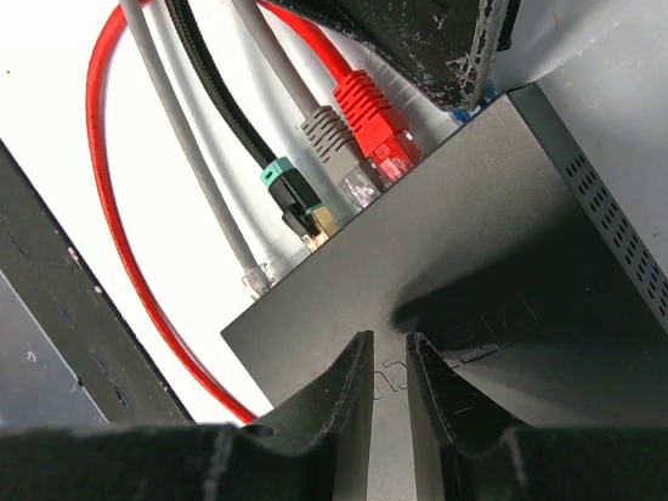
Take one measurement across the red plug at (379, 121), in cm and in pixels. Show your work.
True size: about 1.4 cm
Opposite edges: (357, 140), (395, 109)
Apparent size = sqrt((395 - 357)^2 + (140 - 109)^2) = 49 px
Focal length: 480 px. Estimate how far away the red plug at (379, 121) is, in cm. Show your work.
Depth = focal length * true size / apparent size = 480 * 1.4 / 49 = 13.7 cm
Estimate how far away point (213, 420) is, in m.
0.304
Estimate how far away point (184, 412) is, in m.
0.321
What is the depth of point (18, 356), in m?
0.446
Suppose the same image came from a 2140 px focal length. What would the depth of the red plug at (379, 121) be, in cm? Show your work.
Depth = focal length * true size / apparent size = 2140 * 1.4 / 49 = 61.1 cm
